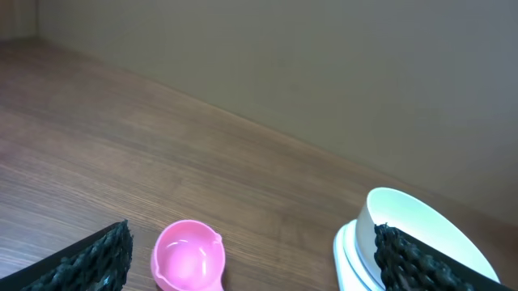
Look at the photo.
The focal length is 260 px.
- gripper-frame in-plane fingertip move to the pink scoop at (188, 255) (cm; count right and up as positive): (-8, -16)
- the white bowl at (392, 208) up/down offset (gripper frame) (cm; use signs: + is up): -18
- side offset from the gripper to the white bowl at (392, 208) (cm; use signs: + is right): 20
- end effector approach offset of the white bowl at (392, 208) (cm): 24
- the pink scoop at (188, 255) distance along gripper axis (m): 0.13
